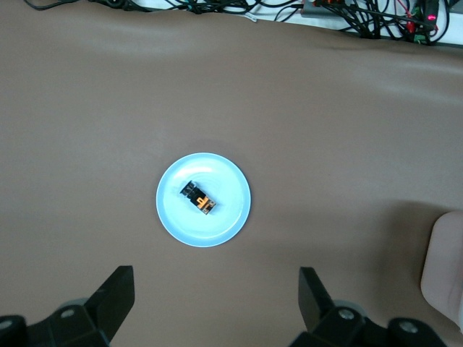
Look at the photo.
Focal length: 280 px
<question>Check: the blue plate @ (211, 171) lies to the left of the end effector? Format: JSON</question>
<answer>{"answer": true}</answer>
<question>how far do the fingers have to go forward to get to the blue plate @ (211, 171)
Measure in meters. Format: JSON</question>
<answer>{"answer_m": 0.407}</answer>
